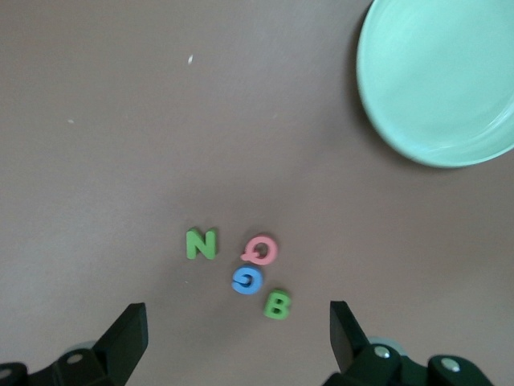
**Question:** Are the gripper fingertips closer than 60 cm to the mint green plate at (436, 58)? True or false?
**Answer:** True.

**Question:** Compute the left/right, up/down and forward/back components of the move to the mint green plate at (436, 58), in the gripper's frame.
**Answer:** 18.4 cm to the right; 17.4 cm up; 15.2 cm forward.

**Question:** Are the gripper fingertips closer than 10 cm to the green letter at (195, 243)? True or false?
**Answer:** False.

